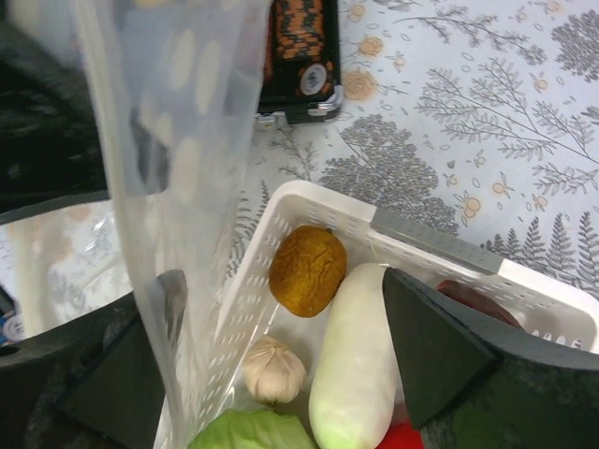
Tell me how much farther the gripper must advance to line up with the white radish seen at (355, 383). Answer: about 0.7 centimeters
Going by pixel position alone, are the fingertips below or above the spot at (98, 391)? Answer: above
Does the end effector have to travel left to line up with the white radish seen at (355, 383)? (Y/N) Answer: N
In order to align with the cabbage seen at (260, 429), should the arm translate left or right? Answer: left
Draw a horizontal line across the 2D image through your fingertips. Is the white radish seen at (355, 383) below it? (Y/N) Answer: Y
